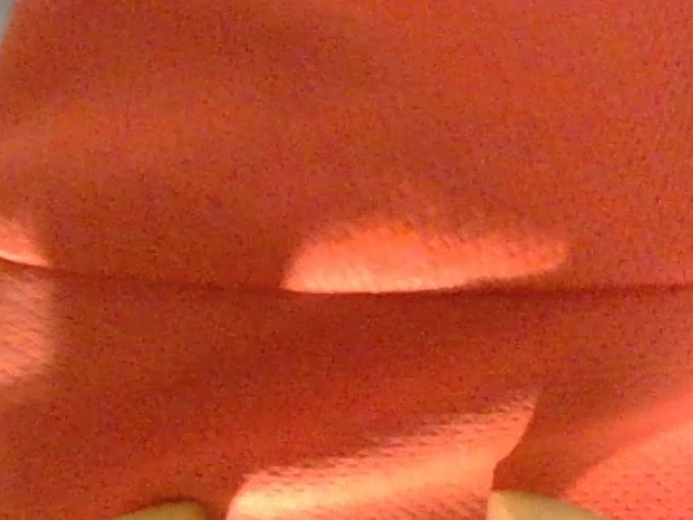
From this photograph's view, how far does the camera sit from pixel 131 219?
0.086 meters

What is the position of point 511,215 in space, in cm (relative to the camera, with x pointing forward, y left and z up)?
(8.6, -1.9, 0.5)

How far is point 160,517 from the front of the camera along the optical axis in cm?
8.4

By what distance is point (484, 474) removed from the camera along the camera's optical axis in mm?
91

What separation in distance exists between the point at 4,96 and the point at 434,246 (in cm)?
5.4

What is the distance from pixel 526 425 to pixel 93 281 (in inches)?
2.14

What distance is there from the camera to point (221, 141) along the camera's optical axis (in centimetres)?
8.7

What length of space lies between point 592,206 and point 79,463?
69 mm

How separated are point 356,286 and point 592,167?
0.031 meters

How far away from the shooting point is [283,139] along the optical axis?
0.285ft

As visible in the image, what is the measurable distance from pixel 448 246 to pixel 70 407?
0.049m

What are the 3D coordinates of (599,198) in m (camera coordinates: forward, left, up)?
(0.086, -0.029, 0.007)

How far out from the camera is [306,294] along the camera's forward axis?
0.293 ft

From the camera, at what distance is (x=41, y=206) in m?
0.086

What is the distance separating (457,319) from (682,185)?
3.0 centimetres

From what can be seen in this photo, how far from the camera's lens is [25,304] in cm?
8.9

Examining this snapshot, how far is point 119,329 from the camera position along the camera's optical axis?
89mm

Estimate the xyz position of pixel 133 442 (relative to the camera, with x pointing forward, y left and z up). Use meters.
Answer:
(0.090, 0.026, -0.022)
